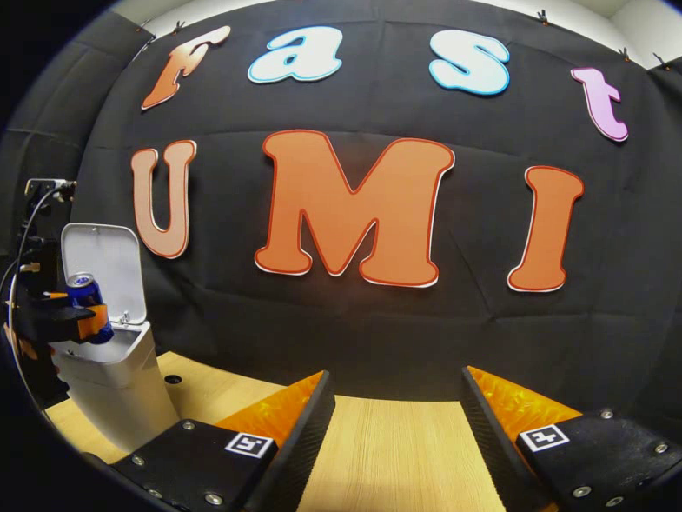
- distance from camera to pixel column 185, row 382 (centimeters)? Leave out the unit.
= 60.7
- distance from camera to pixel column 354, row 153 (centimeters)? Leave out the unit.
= 47.3
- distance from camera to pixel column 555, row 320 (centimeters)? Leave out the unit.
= 46.6
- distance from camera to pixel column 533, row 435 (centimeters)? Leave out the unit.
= 5.4
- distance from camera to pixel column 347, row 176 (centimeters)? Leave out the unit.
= 48.0
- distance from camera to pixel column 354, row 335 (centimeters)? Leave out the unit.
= 56.0
